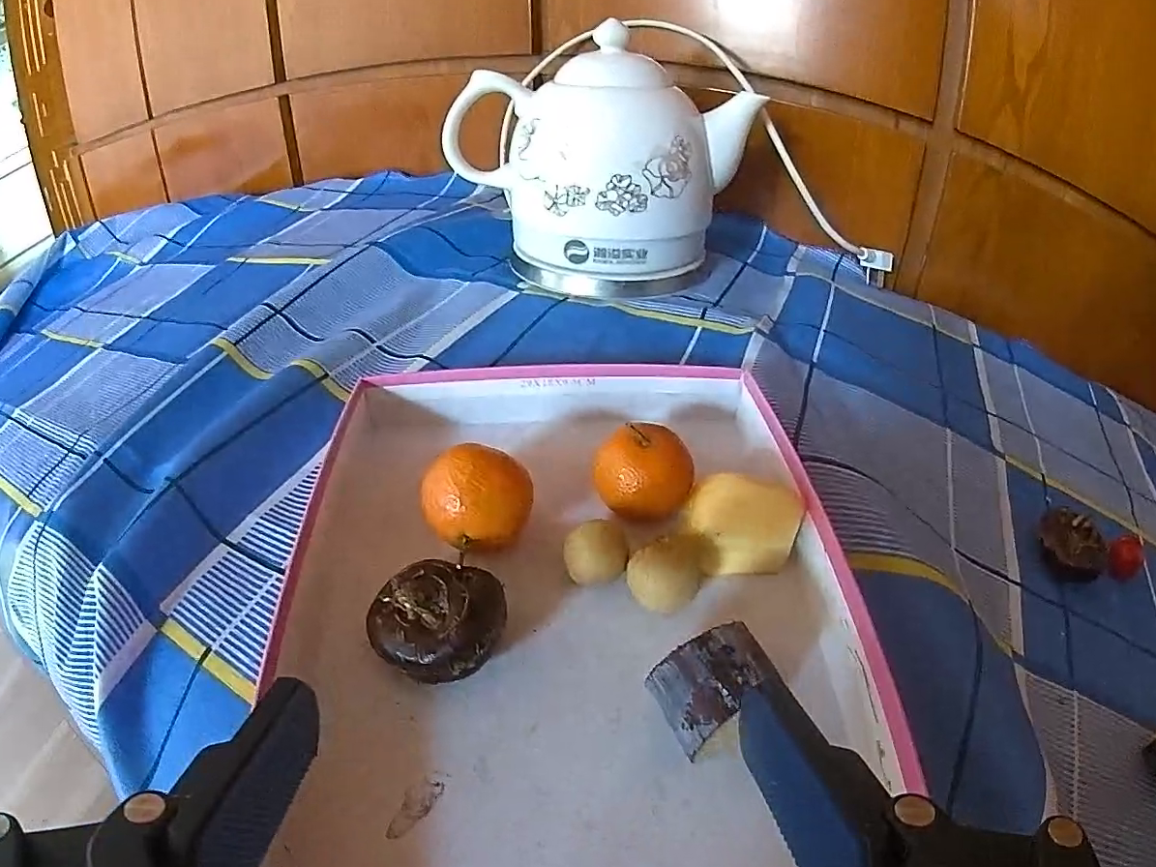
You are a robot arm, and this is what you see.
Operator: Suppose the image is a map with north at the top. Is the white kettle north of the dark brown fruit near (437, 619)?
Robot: Yes.
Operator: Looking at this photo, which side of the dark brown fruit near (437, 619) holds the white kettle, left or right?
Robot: Right.
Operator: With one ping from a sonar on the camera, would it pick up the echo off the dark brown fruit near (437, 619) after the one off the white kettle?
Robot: No.
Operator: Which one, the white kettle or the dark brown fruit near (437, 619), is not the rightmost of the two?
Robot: The dark brown fruit.
